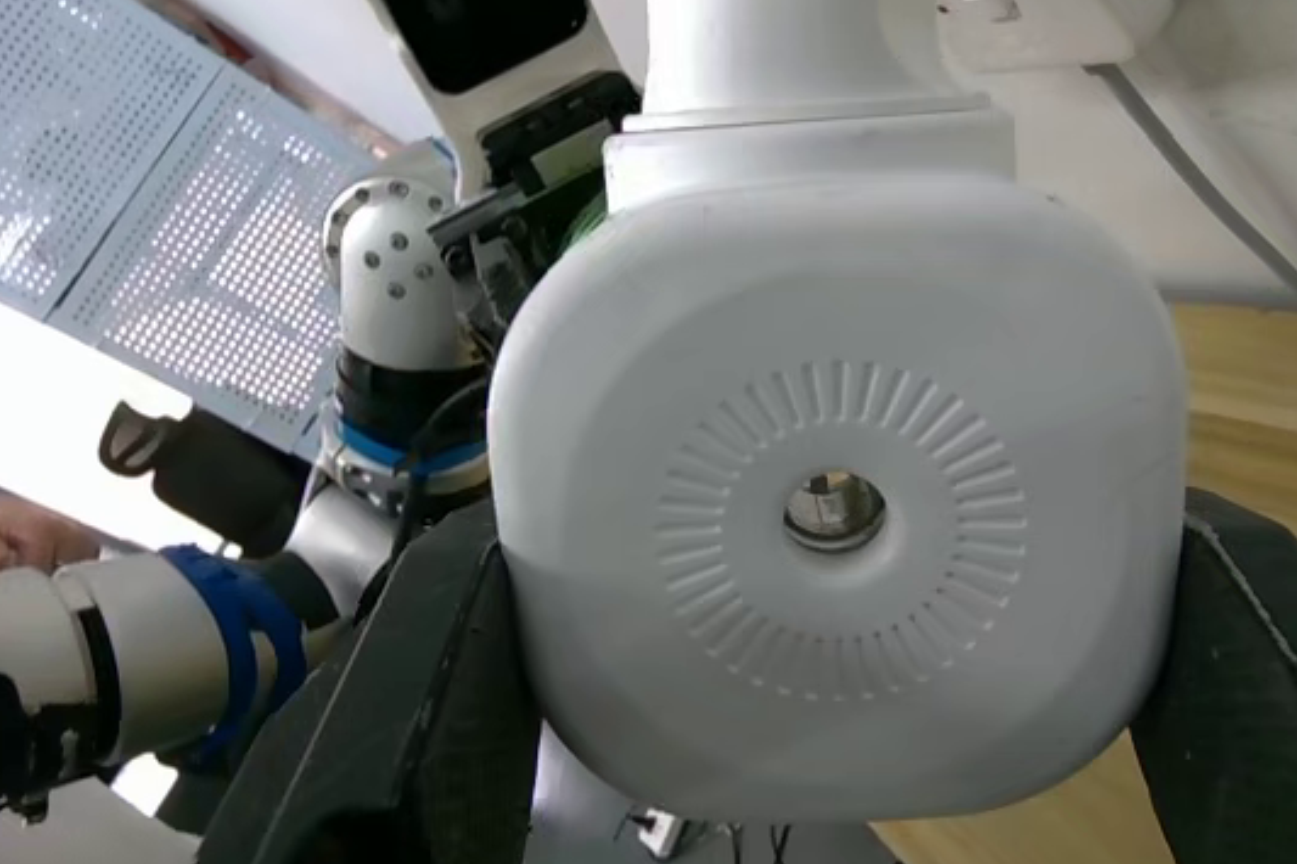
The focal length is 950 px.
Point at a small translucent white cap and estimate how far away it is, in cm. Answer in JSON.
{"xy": [816, 32], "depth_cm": 7.5}
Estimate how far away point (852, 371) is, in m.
0.07
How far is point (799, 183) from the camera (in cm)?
7.3
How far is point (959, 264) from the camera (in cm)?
7.0
